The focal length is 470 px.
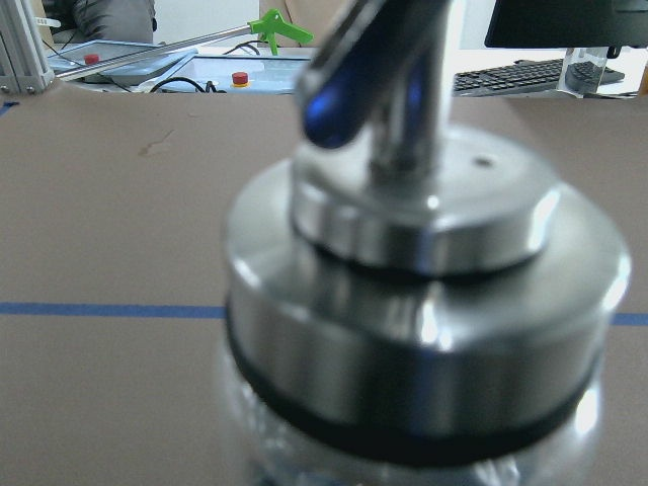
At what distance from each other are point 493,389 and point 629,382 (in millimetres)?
89

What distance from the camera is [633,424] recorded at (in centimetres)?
22.2

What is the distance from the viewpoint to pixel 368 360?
0.613 feet

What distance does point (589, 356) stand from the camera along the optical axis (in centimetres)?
25.5

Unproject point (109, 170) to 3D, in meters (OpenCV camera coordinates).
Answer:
(-0.198, -0.065, 0.431)

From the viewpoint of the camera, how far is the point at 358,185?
0.742ft

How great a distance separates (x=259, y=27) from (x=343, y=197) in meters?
0.928

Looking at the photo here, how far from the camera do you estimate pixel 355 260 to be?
0.217 metres

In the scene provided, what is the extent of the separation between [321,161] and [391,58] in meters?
0.091

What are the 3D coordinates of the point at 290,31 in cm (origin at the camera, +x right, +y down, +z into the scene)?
(-8.0, -47.4, 105.9)

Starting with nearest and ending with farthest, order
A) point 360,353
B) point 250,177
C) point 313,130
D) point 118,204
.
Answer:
point 313,130 → point 360,353 → point 118,204 → point 250,177

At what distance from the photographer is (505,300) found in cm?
22.9

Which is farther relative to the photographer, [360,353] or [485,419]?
[485,419]

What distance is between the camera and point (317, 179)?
0.231 meters

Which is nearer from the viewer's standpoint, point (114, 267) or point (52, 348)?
point (52, 348)

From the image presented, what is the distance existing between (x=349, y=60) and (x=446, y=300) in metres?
0.113

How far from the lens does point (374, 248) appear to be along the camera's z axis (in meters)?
0.212

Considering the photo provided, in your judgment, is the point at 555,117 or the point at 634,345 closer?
the point at 634,345

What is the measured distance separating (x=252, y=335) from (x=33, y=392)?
12.1 centimetres

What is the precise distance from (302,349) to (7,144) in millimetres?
447

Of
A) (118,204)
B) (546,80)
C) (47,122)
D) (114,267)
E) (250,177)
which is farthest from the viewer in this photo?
(546,80)

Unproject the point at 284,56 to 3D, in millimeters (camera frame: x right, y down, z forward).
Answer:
(-92, -415, 1049)

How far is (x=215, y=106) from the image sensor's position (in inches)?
22.42
